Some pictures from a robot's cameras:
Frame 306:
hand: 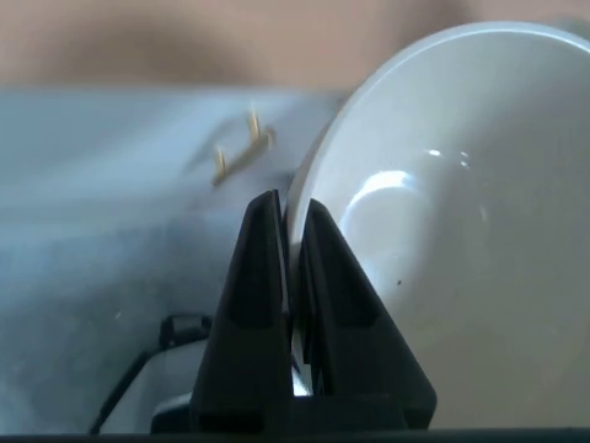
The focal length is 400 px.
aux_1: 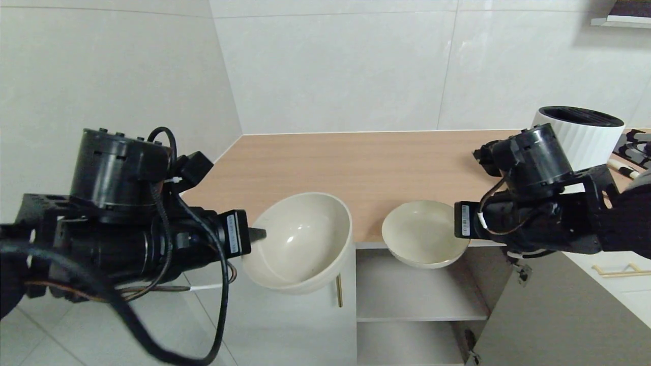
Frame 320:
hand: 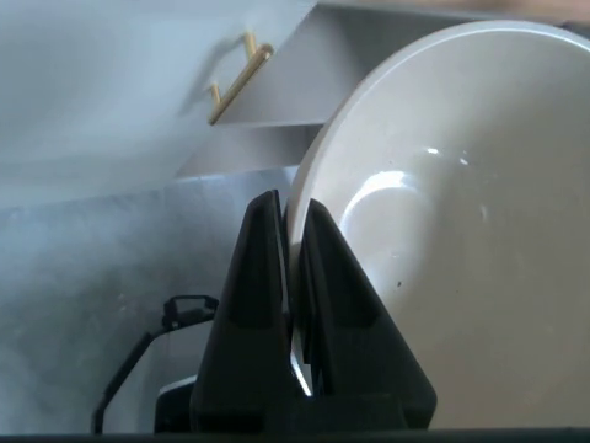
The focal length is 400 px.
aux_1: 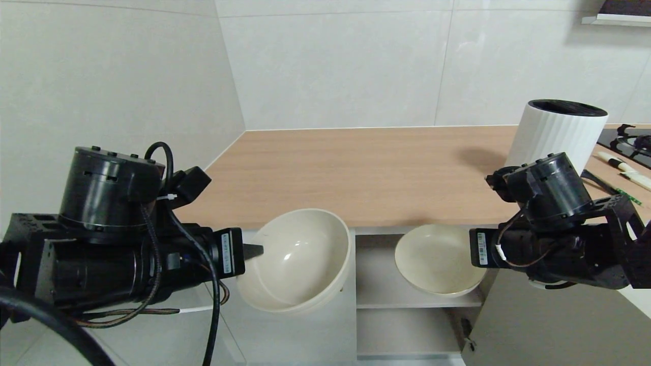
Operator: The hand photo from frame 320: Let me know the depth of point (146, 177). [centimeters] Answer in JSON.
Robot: {"estimate_cm": 73.1}
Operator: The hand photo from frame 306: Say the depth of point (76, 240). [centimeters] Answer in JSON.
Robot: {"estimate_cm": 84.9}
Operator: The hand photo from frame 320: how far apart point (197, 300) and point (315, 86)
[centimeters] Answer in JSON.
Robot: {"estimate_cm": 55.5}
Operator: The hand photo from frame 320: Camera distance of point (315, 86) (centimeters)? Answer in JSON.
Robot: {"estimate_cm": 72.6}
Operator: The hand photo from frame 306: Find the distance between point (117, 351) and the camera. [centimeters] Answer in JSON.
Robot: {"estimate_cm": 86.9}
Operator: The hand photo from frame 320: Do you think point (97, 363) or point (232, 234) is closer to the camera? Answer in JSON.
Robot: {"estimate": "point (97, 363)"}
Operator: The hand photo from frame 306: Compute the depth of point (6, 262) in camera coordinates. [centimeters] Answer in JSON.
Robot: {"estimate_cm": 77.5}
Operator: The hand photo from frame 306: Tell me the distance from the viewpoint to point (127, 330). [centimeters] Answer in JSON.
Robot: {"estimate_cm": 88.3}
